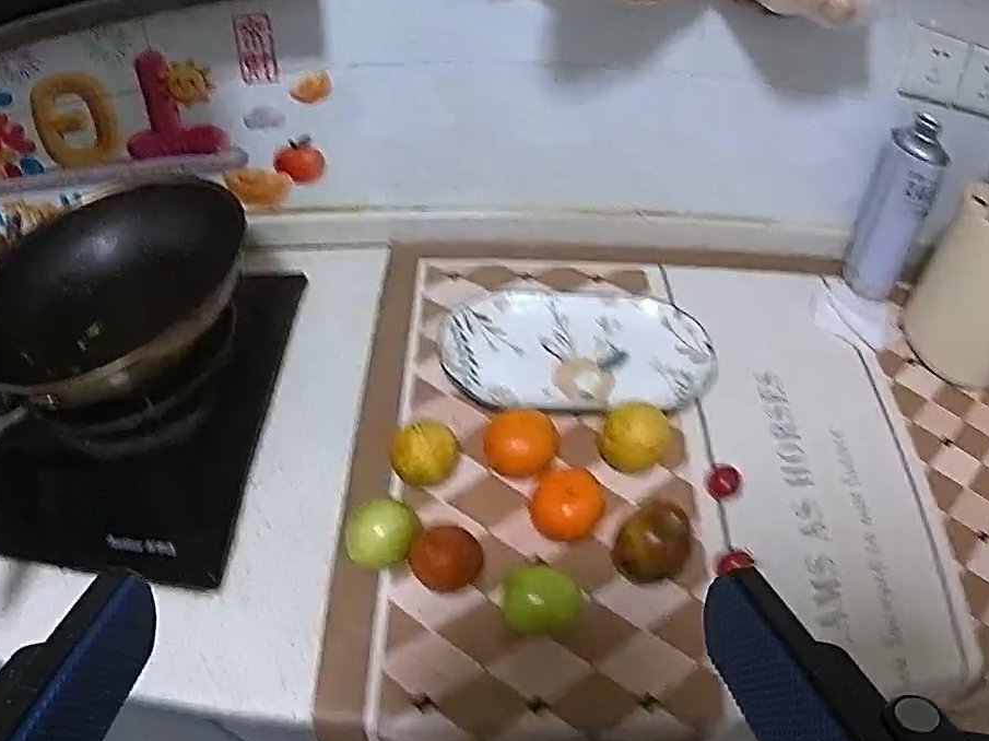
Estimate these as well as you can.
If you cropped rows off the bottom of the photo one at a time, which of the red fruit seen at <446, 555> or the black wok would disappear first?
the red fruit
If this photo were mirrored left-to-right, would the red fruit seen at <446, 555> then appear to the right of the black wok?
no
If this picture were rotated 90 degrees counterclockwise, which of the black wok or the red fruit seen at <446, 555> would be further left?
the black wok
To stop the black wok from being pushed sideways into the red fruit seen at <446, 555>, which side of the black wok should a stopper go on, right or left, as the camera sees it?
right
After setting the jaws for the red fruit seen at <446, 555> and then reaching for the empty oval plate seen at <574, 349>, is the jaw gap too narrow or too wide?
too narrow
